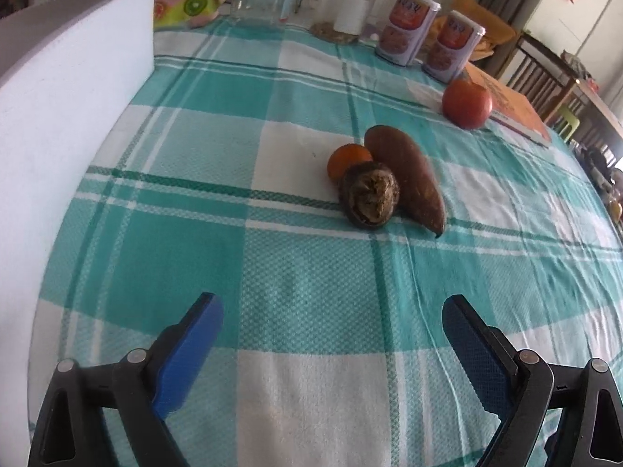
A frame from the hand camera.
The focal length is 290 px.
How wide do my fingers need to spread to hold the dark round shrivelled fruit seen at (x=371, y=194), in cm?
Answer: about 4.0 cm
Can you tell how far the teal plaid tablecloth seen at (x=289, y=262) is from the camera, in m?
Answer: about 0.159 m
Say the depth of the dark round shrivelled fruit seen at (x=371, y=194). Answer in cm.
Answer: about 17.0 cm
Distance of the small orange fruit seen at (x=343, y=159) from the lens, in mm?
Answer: about 188 mm
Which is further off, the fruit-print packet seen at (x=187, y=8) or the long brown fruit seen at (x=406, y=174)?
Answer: the fruit-print packet
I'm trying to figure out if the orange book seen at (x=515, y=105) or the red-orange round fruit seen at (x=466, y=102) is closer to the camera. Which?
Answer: the red-orange round fruit
